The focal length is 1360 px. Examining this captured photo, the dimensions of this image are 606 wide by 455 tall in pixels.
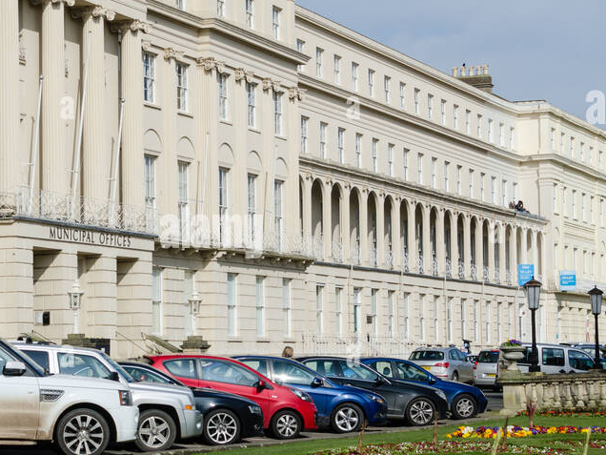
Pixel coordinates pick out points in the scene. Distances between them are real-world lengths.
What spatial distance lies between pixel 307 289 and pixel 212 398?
3935cm

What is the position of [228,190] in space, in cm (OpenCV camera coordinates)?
(-321, -159, 5829)

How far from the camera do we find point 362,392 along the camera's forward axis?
30842 mm

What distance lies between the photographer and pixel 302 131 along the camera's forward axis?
237 ft

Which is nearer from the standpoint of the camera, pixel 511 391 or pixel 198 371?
pixel 198 371

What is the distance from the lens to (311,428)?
2931 cm

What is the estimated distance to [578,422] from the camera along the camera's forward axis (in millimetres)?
30309

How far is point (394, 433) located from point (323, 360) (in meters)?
7.76

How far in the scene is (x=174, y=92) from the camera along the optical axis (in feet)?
179

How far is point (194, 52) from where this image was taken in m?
56.7

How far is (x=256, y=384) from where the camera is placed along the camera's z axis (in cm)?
2830

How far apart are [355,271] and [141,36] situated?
2880 centimetres

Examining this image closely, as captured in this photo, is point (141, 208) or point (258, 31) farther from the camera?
point (258, 31)

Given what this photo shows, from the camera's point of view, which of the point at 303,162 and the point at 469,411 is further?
the point at 303,162

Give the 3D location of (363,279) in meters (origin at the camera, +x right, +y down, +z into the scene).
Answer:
(3.39, 2.90, 76.72)

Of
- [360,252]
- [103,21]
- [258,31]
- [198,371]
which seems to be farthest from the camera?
[360,252]

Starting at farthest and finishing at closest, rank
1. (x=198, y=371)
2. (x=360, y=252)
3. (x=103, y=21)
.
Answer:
(x=360, y=252)
(x=103, y=21)
(x=198, y=371)

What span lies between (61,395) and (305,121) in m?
51.8

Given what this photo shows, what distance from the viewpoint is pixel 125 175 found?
49342 mm

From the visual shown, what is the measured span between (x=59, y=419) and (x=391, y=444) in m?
5.71

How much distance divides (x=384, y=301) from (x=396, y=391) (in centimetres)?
4695

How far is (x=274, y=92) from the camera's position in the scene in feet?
207

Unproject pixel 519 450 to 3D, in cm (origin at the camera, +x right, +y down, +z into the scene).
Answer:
(347, 357, 2195)
